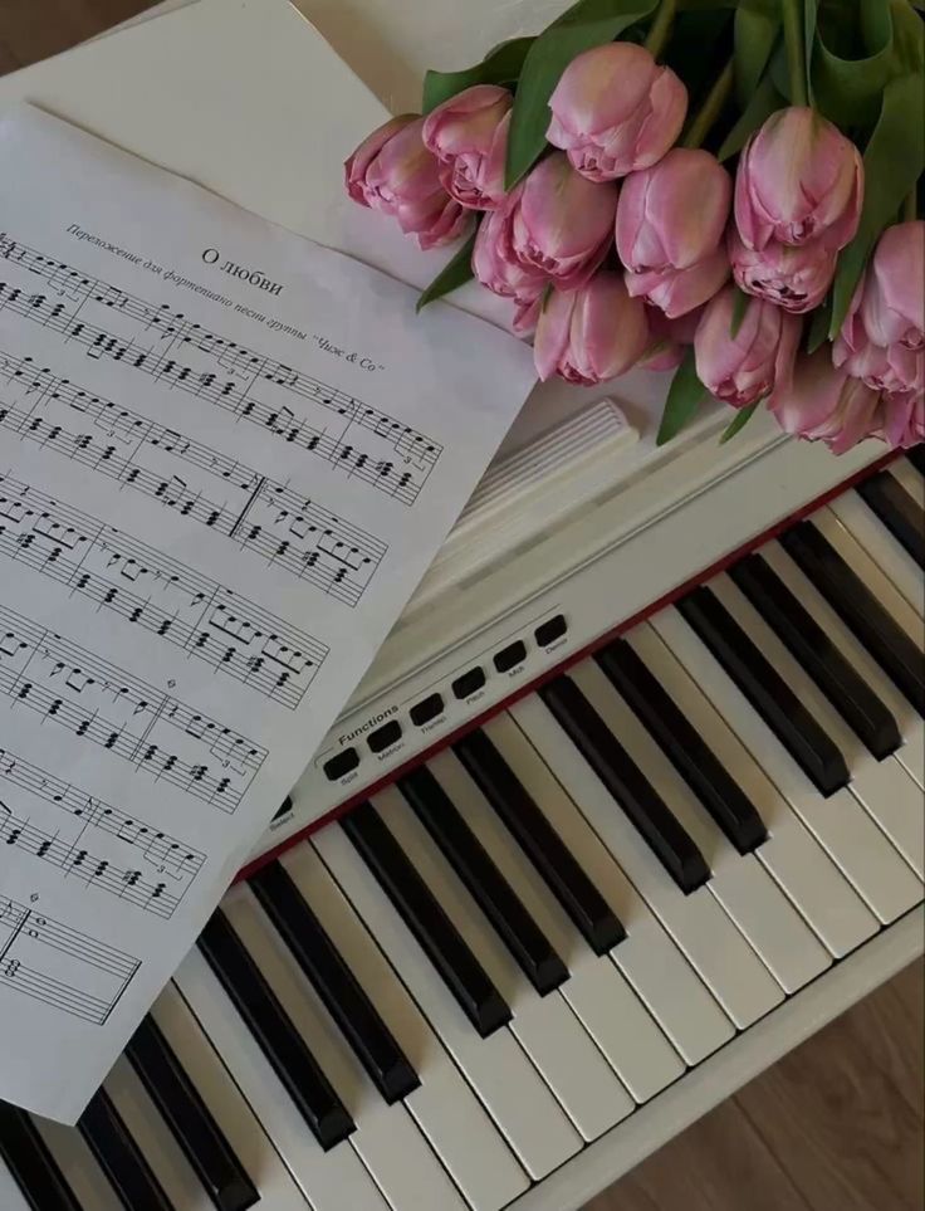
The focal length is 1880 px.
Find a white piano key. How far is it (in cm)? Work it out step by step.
Pixel: (622, 895)
Opposite edges: (522, 702), (705, 1056)
Span in pixels = sqrt((705 - 522)^2 + (1056 - 702)^2) = 399 px
Actual span ≈ 15.6 cm
Distance = focal length * actual span / span in pixels = 1880 * 15.6 / 399 = 73.5 cm
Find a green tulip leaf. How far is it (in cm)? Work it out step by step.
Pixel: (476, 74)
Opposite edges: (421, 101), (534, 40)
Span in pixels = sqrt((534 - 421)^2 + (101 - 40)^2) = 128 px
Actual span ≈ 4.1 cm
Distance = focal length * actual span / span in pixels = 1880 * 4.1 / 128 = 60.2 cm
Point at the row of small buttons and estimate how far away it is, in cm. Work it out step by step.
Pixel: (435, 702)
Opposite edges: (327, 775), (566, 621)
Span in pixels = sqrt((566 - 327)^2 + (775 - 621)^2) = 284 px
Actual span ≈ 10.7 cm
Distance = focal length * actual span / span in pixels = 1880 * 10.7 / 284 = 70.8 cm
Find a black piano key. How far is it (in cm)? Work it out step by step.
Pixel: (274, 1033)
Opposite edges: (209, 922), (339, 1141)
Span in pixels = sqrt((339 - 209)^2 + (1141 - 922)^2) = 255 px
Actual span ≈ 9.3 cm
Distance = focal length * actual span / span in pixels = 1880 * 9.3 / 255 = 68.6 cm
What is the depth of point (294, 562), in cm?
63.0
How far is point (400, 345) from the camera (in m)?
0.655
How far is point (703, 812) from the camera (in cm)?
75.4
